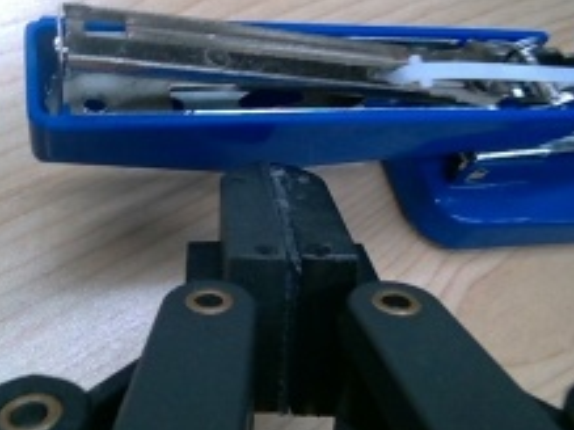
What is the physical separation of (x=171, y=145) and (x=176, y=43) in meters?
0.017

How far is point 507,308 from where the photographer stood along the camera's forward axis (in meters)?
0.135

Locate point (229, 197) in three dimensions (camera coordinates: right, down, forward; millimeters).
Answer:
(-8, -2, 79)

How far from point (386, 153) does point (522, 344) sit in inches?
2.06

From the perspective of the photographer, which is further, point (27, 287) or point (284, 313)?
point (27, 287)

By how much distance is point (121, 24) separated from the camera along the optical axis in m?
0.088

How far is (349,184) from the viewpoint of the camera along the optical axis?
142 millimetres

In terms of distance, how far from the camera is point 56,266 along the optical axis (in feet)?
0.359

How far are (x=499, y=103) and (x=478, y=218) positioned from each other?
0.084ft

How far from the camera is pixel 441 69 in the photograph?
12.0cm

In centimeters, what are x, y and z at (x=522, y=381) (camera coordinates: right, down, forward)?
(4.8, 3.5, 12.6)

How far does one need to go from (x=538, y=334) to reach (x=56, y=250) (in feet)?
0.347

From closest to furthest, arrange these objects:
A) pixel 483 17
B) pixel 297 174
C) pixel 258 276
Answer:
pixel 258 276
pixel 297 174
pixel 483 17

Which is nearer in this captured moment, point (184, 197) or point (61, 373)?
point (61, 373)

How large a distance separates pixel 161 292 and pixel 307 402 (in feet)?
0.169

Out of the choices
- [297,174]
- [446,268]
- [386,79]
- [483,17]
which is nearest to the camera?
[297,174]

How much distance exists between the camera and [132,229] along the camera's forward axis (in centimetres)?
11.9

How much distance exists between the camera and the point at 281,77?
10.0cm

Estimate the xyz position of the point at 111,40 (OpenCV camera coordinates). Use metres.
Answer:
(-0.027, -0.027, 0.086)

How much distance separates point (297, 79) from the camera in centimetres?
10.1

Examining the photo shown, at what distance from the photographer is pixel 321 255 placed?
66 millimetres

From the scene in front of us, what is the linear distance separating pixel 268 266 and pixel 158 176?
0.071 meters

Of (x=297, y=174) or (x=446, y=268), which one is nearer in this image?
(x=297, y=174)
